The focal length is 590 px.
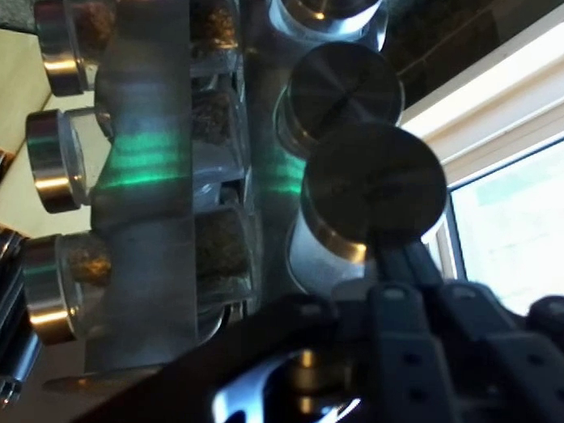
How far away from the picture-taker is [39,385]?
56.5 cm

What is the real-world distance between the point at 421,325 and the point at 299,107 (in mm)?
131

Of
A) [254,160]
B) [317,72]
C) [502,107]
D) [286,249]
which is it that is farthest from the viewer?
[502,107]

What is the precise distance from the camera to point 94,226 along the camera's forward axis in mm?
248

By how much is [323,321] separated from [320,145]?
0.082m

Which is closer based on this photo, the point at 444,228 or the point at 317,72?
the point at 317,72

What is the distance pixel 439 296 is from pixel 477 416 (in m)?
0.038

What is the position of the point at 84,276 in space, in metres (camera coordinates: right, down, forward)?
(-0.078, 0.026, 0.235)

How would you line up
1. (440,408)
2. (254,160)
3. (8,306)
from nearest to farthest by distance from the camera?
1. (440,408)
2. (254,160)
3. (8,306)

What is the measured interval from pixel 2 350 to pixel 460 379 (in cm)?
44.9

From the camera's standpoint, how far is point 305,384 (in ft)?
0.402

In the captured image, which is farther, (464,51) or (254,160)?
(464,51)

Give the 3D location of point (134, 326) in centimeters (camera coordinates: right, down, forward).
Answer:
(-5.6, 4.4, 22.8)

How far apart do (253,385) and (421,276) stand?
55 mm

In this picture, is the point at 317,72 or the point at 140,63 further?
the point at 140,63

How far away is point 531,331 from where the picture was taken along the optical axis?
117 mm

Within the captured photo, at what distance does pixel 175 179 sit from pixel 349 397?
144mm

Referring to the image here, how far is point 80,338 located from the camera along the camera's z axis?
234 millimetres

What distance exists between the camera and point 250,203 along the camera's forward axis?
0.887 feet

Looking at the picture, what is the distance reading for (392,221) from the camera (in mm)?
168

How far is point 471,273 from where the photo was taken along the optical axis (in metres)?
0.676

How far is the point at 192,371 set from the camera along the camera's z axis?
0.329 feet

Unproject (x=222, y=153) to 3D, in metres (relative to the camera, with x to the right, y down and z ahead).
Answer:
(-0.029, -0.028, 0.283)
